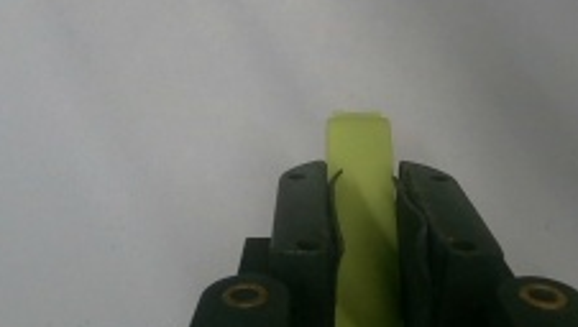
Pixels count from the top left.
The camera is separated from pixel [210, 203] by 16.3 cm.
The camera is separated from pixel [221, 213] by 16.2 cm.
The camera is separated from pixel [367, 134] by 9.2 cm.
